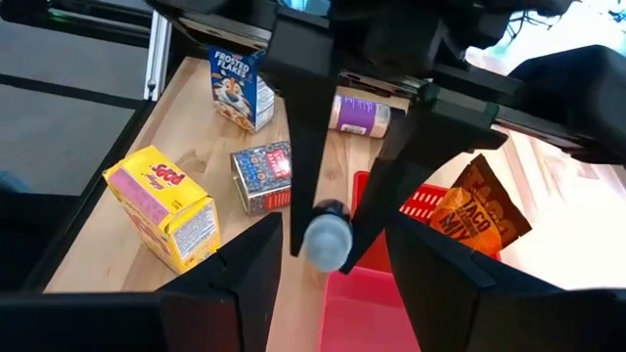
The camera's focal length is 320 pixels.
In camera depth, does carrying the purple jar to the grey cap at column 328, row 238 take it farther from the lens or closer to the lens?
closer

Which horizontal direction in the frame leads the taco packet to the purple jar?
left

Given that the taco packet won't move, must the grey cap at column 328, row 238 go left or right to reach it?
right

With the purple jar as the reference, is the grey cap at column 328, row 238 down or up on screen?
down

If the taco packet stays put, does the grey cap at column 328, row 238 need a nudge closer to the camera or farther from the camera to meet it?
farther

